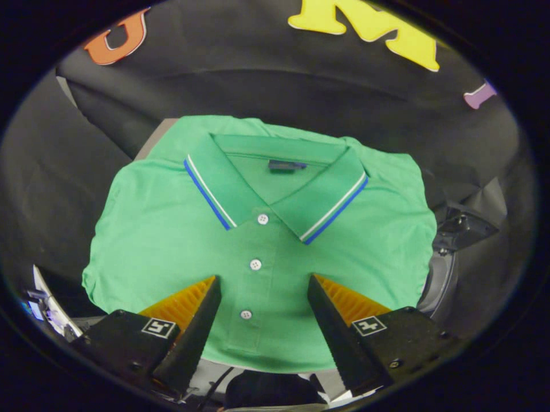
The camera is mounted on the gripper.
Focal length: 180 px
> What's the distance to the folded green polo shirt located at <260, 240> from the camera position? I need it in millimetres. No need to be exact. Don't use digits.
one hundred thirty-nine millimetres
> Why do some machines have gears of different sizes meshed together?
Meshing gears of different sizes changes the speed and turning force passed from one shaft to another.
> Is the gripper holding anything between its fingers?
No, its fingers are open
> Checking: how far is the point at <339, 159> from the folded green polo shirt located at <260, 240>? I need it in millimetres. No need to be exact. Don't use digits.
one hundred thirteen millimetres
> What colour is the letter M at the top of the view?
Yellow
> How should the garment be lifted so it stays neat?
Support it from underneath, keeping it flat
